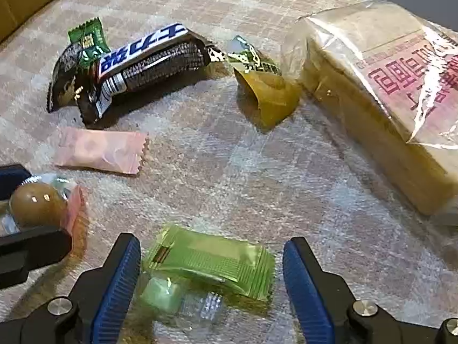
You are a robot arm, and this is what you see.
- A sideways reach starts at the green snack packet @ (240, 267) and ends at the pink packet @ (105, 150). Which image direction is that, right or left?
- Left.
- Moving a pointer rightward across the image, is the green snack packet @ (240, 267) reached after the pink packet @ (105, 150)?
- Yes.
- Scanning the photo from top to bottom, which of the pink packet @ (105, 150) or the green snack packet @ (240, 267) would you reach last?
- The green snack packet.
